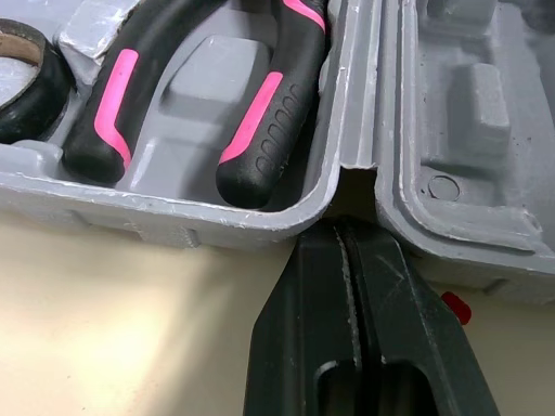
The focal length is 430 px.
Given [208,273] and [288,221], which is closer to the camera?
[288,221]

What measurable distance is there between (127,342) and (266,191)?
0.043 metres

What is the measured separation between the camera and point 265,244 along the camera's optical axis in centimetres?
8.7

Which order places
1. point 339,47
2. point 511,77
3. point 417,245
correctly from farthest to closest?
point 511,77 > point 339,47 > point 417,245

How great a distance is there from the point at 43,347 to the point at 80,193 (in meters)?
0.035

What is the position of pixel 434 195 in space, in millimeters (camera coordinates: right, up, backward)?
(35, 3, -95)

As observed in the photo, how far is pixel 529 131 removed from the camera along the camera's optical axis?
0.108 meters

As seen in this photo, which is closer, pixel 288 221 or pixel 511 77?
pixel 288 221

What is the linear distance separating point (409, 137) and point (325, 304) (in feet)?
0.124

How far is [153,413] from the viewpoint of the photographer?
85 millimetres

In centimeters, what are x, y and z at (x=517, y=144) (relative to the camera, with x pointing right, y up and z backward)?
(6.2, 1.6, -10.5)

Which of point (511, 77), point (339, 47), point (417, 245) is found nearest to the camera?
point (417, 245)

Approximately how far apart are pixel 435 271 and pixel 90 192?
2.62 inches

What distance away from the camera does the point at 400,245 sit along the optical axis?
7.5cm

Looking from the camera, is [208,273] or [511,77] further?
[511,77]

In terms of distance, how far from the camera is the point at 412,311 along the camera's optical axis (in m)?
0.060

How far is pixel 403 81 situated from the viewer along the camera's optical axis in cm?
8.7

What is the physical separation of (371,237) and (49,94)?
0.267 feet

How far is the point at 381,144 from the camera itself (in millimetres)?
80

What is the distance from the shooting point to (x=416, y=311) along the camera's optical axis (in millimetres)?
60

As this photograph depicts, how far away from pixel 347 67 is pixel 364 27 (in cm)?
1.5

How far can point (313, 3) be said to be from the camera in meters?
0.109

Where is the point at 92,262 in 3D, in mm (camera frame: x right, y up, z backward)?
(-41, -12, -98)
